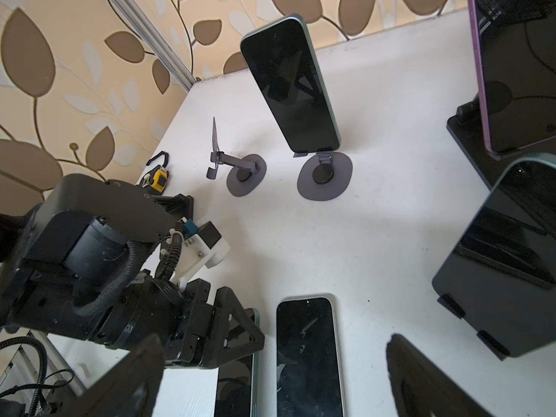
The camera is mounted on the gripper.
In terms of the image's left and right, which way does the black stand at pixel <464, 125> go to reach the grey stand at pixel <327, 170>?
left
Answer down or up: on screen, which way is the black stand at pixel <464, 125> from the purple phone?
down
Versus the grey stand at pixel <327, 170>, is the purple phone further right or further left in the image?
right
